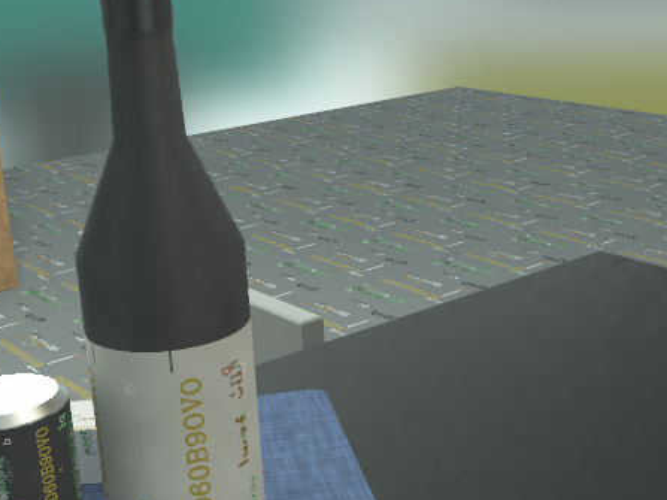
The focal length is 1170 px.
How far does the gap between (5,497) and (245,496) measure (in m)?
0.109

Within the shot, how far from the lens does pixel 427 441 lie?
0.749 m

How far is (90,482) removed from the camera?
71.8 cm

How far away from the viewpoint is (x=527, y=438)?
2.445ft

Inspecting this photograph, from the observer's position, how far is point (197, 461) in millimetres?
529

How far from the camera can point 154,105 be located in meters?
0.504

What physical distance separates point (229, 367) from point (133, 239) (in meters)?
0.073

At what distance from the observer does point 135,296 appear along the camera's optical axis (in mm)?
505

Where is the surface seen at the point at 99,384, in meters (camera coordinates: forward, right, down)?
(0.531, -0.105, 0.060)

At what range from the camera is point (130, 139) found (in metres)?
0.508

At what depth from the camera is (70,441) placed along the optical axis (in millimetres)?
521

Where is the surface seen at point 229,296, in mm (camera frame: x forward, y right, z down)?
(522, -46, 21)
